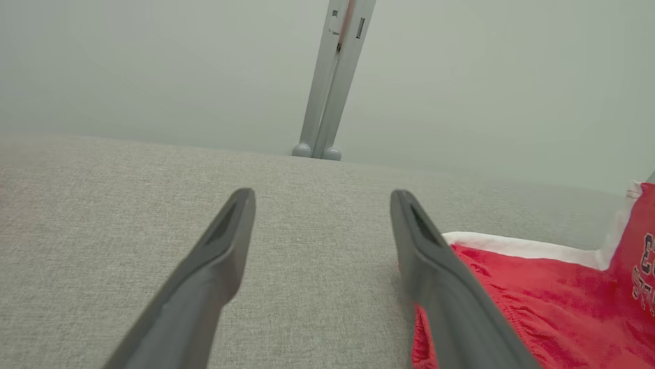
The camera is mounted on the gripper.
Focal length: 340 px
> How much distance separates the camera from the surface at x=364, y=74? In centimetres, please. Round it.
66 cm
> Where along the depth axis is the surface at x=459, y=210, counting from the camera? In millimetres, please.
377 mm
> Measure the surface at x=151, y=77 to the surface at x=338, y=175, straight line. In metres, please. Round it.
0.42 m
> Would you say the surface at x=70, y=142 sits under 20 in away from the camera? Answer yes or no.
yes
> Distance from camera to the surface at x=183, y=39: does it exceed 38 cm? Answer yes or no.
yes
